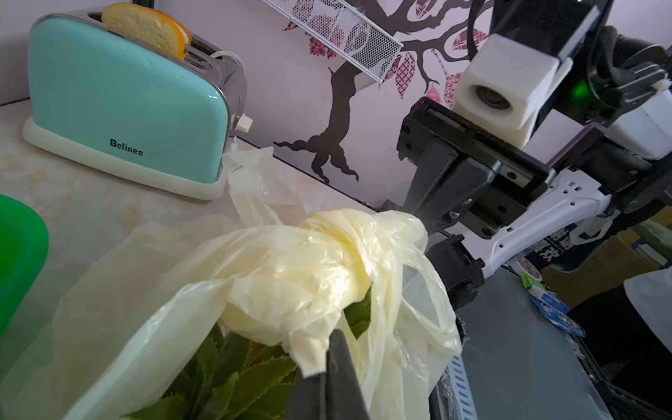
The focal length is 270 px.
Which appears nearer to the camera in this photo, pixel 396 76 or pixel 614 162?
pixel 614 162

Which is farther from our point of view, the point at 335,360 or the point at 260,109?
the point at 260,109

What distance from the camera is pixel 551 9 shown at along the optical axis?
12.2 centimetres

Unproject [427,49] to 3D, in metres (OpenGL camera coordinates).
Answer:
(0.195, 0.323, -0.575)

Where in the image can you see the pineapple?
[215,386]

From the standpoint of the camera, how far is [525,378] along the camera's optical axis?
0.542 m

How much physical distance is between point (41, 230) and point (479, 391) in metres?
0.603

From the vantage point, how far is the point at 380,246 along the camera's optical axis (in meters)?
0.118

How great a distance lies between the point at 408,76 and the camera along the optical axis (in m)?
0.607

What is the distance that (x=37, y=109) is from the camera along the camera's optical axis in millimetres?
336

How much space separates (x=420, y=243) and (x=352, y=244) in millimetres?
57

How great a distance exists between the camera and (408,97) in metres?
0.631

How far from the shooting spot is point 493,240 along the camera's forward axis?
40.6 centimetres

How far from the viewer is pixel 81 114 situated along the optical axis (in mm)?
343

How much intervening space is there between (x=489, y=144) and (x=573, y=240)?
877 mm

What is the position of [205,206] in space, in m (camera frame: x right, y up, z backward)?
(-0.224, 0.007, -0.451)

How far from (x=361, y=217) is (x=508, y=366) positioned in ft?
1.938
